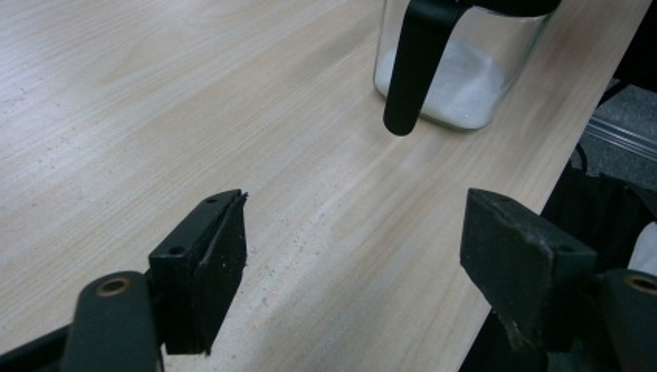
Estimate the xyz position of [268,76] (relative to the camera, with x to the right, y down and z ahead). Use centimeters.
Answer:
(-3.8, -6.9, 21.2)

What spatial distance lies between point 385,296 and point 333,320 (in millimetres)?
23

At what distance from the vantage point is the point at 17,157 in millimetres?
170

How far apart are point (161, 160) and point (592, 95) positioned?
0.257 meters

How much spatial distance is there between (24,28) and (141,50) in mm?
92

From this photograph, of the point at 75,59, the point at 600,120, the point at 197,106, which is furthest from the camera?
the point at 600,120

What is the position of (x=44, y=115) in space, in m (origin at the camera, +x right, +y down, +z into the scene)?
(-0.160, -0.040, 0.188)

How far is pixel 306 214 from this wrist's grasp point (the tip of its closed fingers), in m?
0.047

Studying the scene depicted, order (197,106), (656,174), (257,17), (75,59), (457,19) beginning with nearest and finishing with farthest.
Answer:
(457,19), (197,106), (75,59), (257,17), (656,174)

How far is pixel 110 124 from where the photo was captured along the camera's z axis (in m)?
0.185

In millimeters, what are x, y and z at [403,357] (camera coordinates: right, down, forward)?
(27, 62, 122)

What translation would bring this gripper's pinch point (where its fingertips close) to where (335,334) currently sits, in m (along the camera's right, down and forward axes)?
(-0.007, 0.048, 0.013)

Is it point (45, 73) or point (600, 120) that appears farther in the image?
point (600, 120)

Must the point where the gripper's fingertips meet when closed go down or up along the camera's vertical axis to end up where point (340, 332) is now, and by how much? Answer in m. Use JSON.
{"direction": "down", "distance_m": 0.048}

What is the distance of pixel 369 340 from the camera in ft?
0.412

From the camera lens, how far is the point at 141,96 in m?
0.199

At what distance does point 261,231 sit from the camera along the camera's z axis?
15.0 cm

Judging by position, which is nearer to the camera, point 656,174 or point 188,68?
point 188,68

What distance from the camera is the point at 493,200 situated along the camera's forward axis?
90 mm

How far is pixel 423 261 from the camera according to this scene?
14.4 cm

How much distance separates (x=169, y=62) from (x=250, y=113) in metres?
0.075

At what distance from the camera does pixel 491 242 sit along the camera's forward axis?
8.5 centimetres

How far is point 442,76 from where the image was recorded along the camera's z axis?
0.521 ft

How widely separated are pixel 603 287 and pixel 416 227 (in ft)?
0.301

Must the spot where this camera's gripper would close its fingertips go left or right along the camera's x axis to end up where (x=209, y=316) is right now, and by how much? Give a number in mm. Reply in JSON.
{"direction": "left", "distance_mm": 35}

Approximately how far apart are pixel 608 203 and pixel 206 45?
1.022 feet

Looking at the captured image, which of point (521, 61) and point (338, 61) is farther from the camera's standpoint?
point (338, 61)
